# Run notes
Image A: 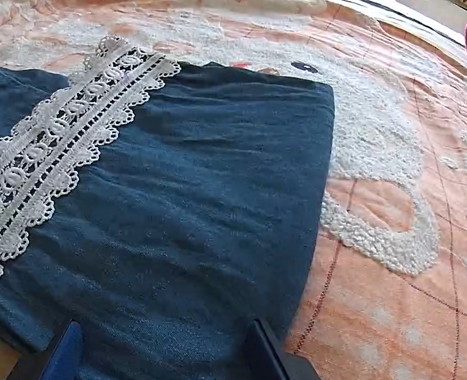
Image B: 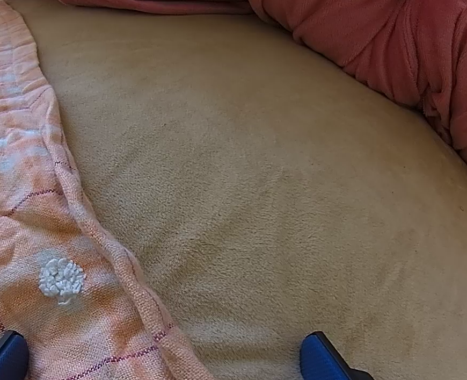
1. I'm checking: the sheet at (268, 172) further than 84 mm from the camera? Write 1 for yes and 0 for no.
1
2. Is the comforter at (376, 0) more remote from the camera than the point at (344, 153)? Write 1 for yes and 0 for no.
1
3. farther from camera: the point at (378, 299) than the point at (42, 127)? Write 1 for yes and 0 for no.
0
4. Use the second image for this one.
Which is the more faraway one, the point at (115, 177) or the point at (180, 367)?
The point at (115, 177).
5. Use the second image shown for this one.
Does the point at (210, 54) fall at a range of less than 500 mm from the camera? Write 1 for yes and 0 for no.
1
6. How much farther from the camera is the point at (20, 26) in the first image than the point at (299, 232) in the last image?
299 mm.
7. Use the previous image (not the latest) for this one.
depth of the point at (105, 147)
164 mm.
